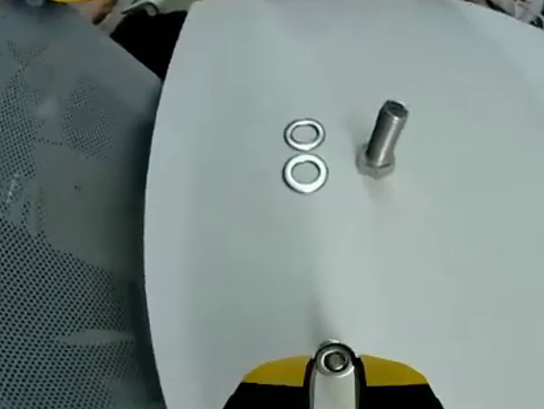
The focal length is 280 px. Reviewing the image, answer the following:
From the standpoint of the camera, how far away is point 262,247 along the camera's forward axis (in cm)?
19.9

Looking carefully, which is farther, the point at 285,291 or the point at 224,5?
the point at 224,5

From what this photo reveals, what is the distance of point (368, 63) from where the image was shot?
0.919 feet

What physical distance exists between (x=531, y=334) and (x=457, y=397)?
9.2cm

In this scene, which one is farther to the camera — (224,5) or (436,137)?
(224,5)

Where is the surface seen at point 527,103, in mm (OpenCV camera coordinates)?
(344, -160, 248)

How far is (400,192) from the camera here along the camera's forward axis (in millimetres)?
206

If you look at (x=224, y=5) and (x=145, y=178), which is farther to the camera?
(x=224, y=5)

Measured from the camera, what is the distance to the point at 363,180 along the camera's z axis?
21.4 cm

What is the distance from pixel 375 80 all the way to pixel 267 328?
262 mm

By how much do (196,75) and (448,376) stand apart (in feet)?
1.261

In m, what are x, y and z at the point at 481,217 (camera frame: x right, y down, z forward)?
(0.177, 0.007, 0.188)

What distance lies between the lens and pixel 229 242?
204 mm

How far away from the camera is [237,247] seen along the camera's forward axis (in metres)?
0.201

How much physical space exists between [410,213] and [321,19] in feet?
1.031

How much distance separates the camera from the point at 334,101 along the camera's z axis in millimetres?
254

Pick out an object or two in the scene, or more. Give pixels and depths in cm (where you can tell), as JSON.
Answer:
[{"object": "grey mesh chair", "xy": [28, 249]}, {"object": "stud", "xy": [381, 138], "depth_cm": 18.0}]

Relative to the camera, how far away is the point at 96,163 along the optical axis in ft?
0.724
